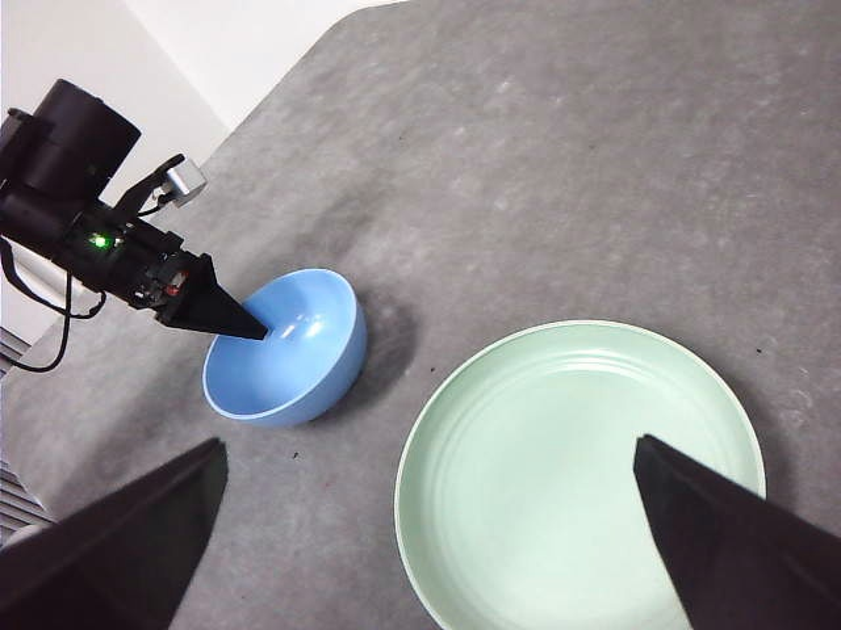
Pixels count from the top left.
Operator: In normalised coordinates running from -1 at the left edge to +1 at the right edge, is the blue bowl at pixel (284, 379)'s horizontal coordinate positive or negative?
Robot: negative
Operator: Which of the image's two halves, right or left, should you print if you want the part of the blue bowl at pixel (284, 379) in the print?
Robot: left
